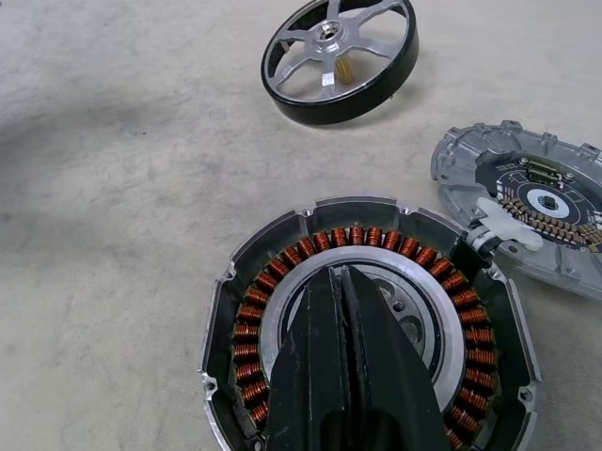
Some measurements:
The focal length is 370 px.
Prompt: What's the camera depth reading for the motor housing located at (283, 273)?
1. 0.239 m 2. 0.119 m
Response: 2

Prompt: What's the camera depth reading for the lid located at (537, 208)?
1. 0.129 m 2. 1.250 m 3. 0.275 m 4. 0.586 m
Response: 1

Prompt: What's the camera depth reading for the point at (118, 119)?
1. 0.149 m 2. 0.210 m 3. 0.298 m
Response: 2

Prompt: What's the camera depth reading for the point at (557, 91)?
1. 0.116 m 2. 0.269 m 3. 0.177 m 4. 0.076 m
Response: 3

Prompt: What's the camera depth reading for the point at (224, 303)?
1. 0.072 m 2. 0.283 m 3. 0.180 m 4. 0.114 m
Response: 4

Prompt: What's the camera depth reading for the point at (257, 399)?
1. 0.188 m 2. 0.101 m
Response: 2

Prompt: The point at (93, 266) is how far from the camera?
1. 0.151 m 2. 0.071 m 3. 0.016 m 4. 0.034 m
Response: 1

